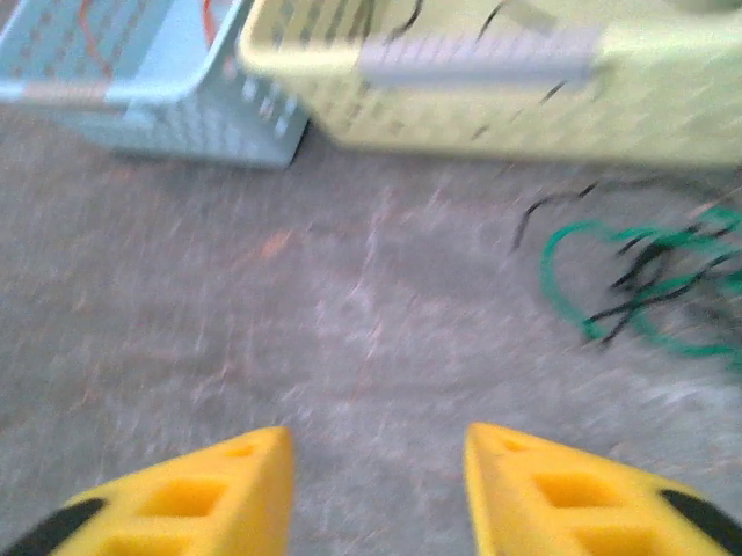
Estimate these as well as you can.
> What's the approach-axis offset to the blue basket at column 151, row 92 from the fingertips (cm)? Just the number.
15.3
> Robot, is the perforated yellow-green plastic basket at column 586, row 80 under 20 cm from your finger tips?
yes
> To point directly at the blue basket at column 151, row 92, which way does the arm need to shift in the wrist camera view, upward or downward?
up
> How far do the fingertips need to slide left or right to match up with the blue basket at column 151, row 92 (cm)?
left by 10.3
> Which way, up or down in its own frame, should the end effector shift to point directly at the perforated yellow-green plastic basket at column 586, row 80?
up
